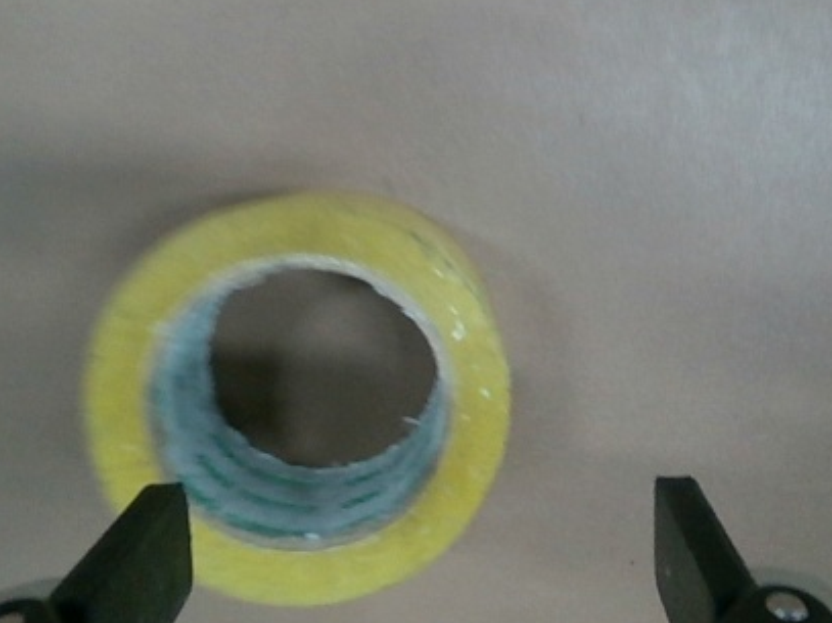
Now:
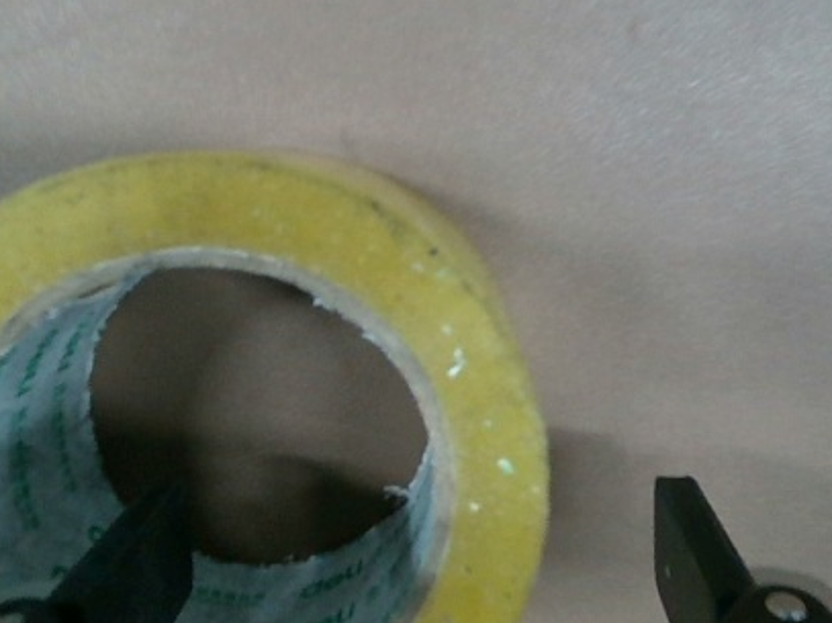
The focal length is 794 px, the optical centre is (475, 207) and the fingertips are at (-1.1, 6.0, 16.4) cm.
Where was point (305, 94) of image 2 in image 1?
[361, 152]
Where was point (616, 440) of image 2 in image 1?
[558, 383]
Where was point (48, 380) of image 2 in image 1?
[200, 334]
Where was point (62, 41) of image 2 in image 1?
[202, 107]
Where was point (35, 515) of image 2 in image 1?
[183, 421]
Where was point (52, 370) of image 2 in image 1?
[203, 327]
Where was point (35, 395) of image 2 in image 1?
[190, 339]
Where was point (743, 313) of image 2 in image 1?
[649, 310]
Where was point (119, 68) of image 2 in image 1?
[240, 126]
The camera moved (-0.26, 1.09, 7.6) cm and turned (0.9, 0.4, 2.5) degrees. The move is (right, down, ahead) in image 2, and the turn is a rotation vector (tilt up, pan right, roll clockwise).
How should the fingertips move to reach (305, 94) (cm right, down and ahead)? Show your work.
Match in image 1: (361, 152)
Lens distortion: small
Corrected for the turn = (361, 152) rotated by (-0.9, -0.4, -2.5) degrees = (353, 170)
Disparity in y = 170 - 94 = 76 px
Pixels from centre = 170 - 207 = -37 px
Depth = (focal length * move down - pixels from centre * move ahead) / disparity = (794 * 1.09 - (-37) * 7.6) / 76 = (865.46 - (-281.2)) / 76 = 1146.66 / 76 = 15.1 cm
Right of the camera = (x - centre x) * depth / focal length = (305 - 475) * 15.1 / 794 = -3.2 cm
Down from the camera = (y - centre y) * depth / focal length = (94 - 207) * 15.1 / 794 = -2.1 cm
Offset = (right, down, depth) - fingertips = (-3.2, -2.1, 15.1) - (-1.1, 6.0, 16.4) = (-2.1, -8.1, -1.3) cm
Between the fingers? no
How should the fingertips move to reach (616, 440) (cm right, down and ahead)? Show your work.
Match in image 1: (558, 383)
Lens distortion: small
Corrected for the turn = (558, 383) rotated by (-0.9, -0.4, -2.5) degrees = (561, 392)
Disparity in x = 561 - 616 = -55 px
Pixels from centre = 561 - 475 = 86 px
Depth = (focal length * move right - pixels from centre * move ahead) / disparity = (794 * (-0.26) - 86 * 7.6) / (-55) = (-206.44 - 653.6) / (-55) = -860.04 / (-55) = 15.6 cm
Right of the camera = (x - centre x) * depth / focal length = (616 - 475) * 15.6 / 794 = 2.8 cm
Down from the camera = (y - centre y) * depth / focal length = (440 - 207) * 15.6 / 794 = 4.6 cm
Offset = (right, down, depth) - fingertips = (2.8, 4.6, 15.6) - (-1.1, 6.0, 16.4) = (3.9, -1.4, -0.8) cm
Between the fingers? maybe
